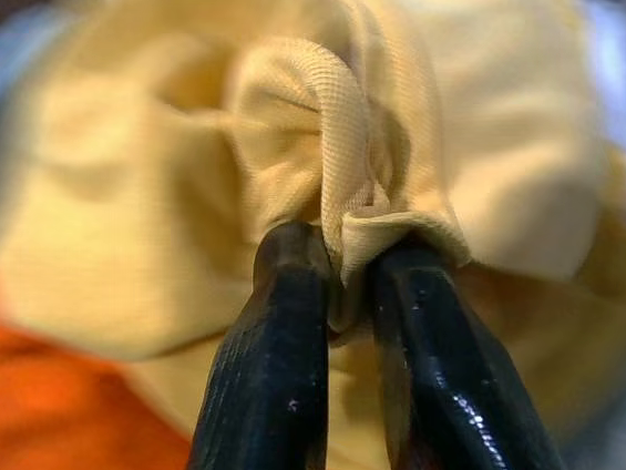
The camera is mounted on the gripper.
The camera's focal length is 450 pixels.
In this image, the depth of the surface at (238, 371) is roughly 61 millimeters.
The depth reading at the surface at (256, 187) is 99 millimeters.
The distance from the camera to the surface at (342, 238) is 82 millimeters.
